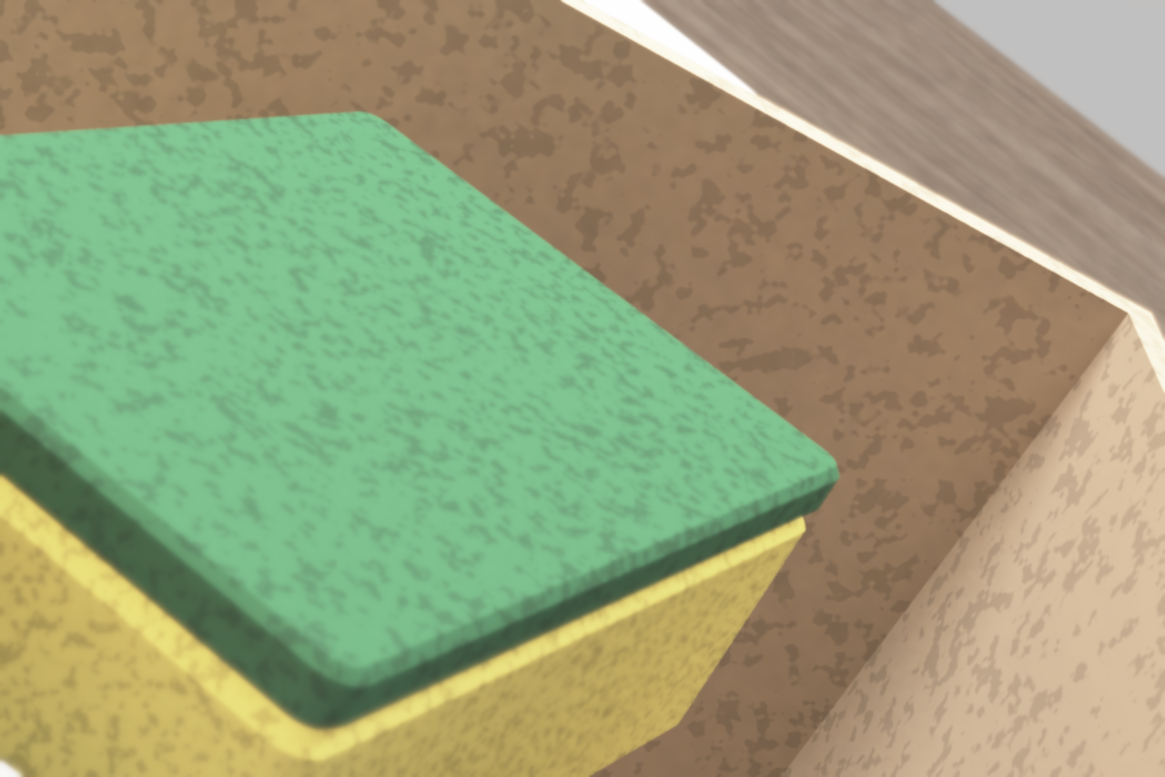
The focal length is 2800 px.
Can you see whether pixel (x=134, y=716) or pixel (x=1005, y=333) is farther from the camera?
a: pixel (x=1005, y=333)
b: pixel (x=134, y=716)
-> a: pixel (x=1005, y=333)
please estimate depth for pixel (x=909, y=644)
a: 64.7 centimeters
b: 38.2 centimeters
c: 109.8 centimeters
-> b: 38.2 centimeters
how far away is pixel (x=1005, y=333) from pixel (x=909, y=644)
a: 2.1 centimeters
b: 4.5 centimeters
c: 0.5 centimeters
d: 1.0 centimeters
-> b: 4.5 centimeters
